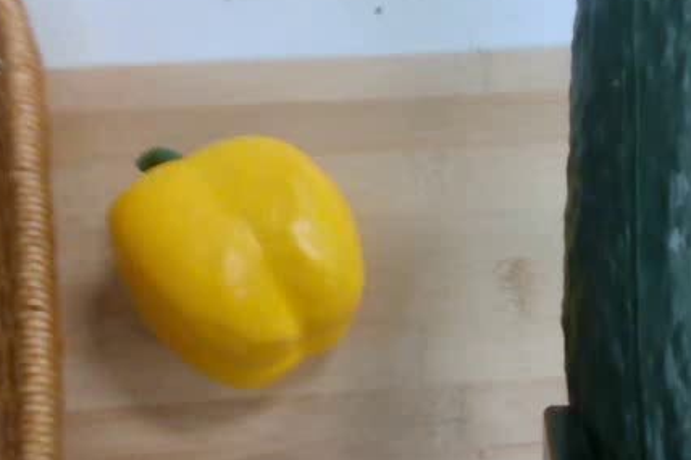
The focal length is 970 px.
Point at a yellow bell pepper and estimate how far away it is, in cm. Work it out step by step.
Location: (236, 238)
Edge pixels: (217, 142), (263, 385)
Apparent span = √((263 - 217)² + (385 - 142)²) = 247 px
Physical span ≈ 8.0 cm
Distance = focal length · physical span / apparent span = 970 · 8.0 / 247 = 31.4 cm
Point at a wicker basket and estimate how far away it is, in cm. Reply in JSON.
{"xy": [16, 341], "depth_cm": 29.9}
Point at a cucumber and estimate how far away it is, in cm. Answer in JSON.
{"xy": [656, 322], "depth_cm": 15.0}
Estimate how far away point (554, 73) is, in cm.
39.7
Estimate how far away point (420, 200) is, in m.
0.377
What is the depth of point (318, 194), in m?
0.315
